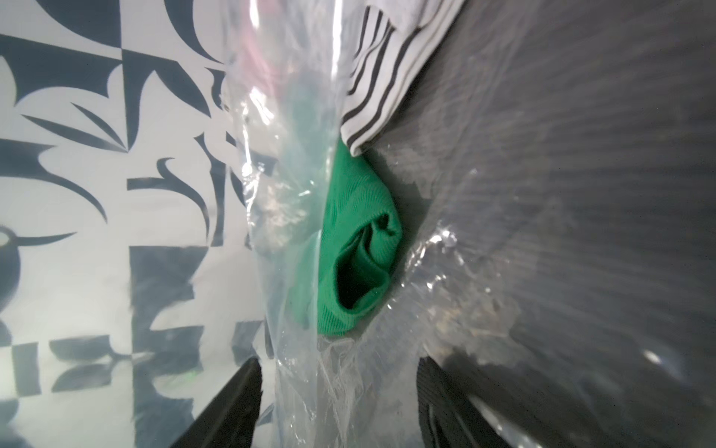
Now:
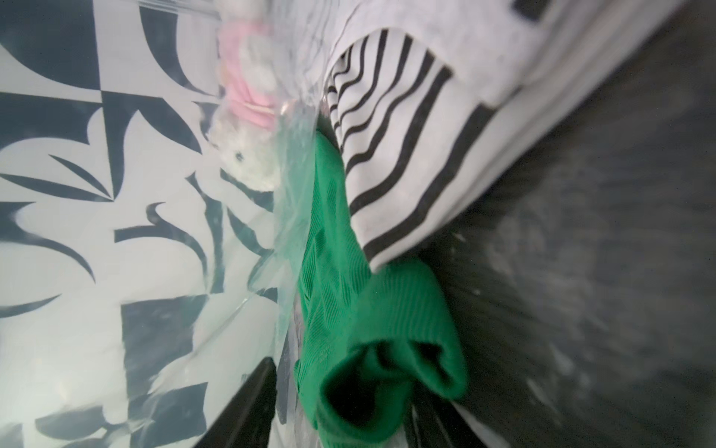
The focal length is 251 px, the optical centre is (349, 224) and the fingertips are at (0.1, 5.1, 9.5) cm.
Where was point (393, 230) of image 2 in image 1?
[364, 127]
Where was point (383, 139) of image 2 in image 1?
[362, 77]
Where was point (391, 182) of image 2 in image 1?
[365, 102]
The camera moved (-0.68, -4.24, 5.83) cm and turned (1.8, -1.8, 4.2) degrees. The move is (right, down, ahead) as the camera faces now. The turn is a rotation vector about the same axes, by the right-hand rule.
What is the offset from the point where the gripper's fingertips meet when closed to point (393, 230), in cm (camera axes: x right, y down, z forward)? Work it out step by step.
Match in image 1: (364, 127)
Lens distortion: small, but non-square pixels can throw off triangulation
Depth ≈ 7.5 cm
Right of the camera = (x - centre x) * depth / focal length = (393 - 349) * 7.5 / 251 = 1.3 cm
Down from the camera = (y - centre y) * depth / focal length = (230 - 224) * 7.5 / 251 = 0.2 cm
Offset = (right, down, depth) - fingertips = (1.3, 0.2, 7.5) - (0.1, 5.1, 9.5) = (1.2, -4.9, -2.0) cm
Would the fingertips close on that exact spot? no
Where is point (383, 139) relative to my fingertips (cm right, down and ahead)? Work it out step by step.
Match in image 1: (362, 77)
Lens distortion: small, but non-square pixels can throw off triangulation
Depth ≈ 8.4 cm
Right of the camera ≈ 1.2 cm
Down from the camera ≈ -2.6 cm
Offset = (right, down, depth) - fingertips = (1.2, -2.6, 8.4) - (0.1, 5.1, 9.5) = (1.1, -7.7, -1.1) cm
Would the fingertips close on that exact spot? no
